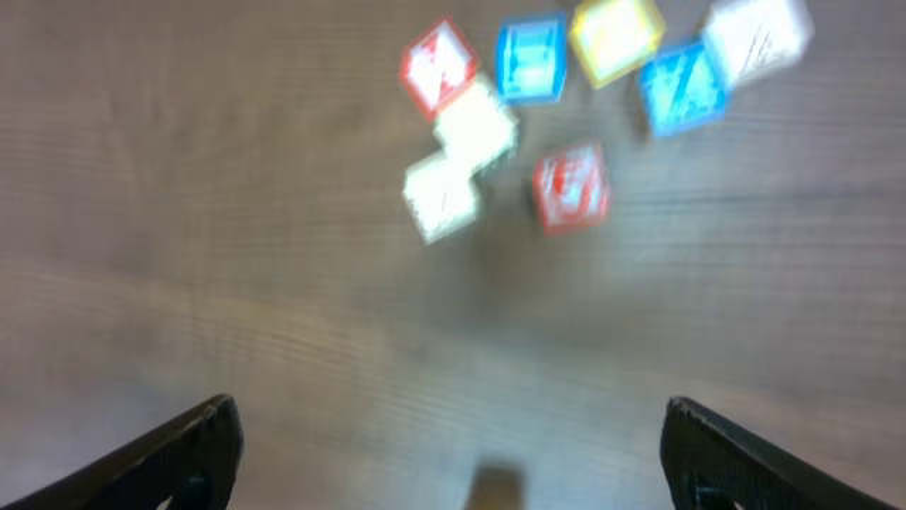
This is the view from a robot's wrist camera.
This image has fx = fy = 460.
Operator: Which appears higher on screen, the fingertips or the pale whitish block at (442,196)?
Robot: In the shot, the pale whitish block at (442,196) appears higher than the fingertips.
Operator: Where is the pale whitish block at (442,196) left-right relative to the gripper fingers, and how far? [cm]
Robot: About 0.4 cm to the left, I think.
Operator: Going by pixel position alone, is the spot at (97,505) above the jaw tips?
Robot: No.
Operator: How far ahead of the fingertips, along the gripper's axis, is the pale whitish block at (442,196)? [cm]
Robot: Close to 14.3 cm.
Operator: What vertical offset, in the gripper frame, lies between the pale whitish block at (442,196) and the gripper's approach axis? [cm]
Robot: Offset is 0.3 cm up.
